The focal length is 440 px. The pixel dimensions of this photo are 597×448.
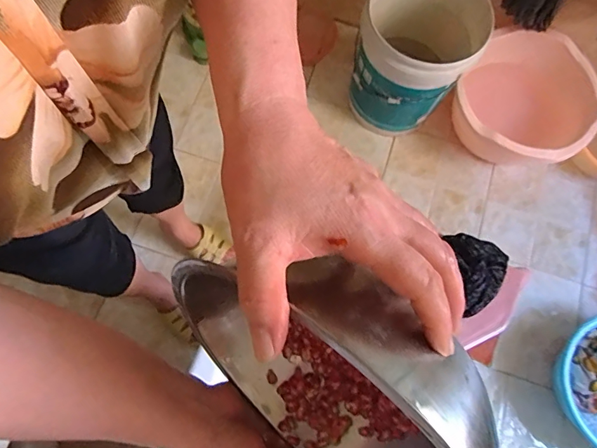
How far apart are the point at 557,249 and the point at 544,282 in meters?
0.114

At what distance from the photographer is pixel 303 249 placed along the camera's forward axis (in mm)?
203

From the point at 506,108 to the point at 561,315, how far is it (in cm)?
58.7

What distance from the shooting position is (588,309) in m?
1.162

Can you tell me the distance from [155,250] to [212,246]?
0.164 meters

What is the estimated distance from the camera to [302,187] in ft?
0.651

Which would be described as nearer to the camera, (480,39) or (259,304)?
(259,304)

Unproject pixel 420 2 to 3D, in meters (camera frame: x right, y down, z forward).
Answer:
(0.310, -0.570, 1.162)

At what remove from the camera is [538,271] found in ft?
3.924

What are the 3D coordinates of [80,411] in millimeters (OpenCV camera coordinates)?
(-139, 119, 266)

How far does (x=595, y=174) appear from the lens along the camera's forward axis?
1257mm

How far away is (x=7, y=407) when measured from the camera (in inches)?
9.19

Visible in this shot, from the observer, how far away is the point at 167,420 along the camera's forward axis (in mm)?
315

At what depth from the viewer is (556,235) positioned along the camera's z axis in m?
1.221

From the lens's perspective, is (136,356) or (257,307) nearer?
(257,307)

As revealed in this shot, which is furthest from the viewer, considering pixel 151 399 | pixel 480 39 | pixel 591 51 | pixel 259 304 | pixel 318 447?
pixel 591 51

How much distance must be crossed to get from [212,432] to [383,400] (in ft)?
0.473

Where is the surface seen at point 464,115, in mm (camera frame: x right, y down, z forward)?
(423, -276, 1154)

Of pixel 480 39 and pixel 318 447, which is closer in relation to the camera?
pixel 318 447

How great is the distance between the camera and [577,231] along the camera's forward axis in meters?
1.239

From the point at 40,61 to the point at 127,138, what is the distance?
0.350 ft

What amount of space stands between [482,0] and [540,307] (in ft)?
2.528

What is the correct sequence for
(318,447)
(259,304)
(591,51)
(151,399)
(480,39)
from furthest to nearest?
1. (591,51)
2. (480,39)
3. (318,447)
4. (151,399)
5. (259,304)
